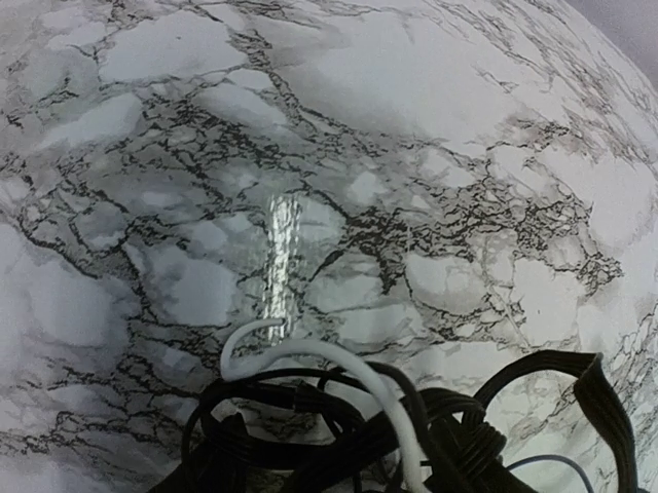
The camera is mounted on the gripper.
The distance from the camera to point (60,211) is 4 in.
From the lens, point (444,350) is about 5 in away.
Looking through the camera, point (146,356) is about 4 in away.
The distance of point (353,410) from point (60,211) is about 5 in.
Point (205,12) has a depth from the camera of 5 in.
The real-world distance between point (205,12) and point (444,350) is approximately 7 in.
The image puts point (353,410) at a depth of 4 in.
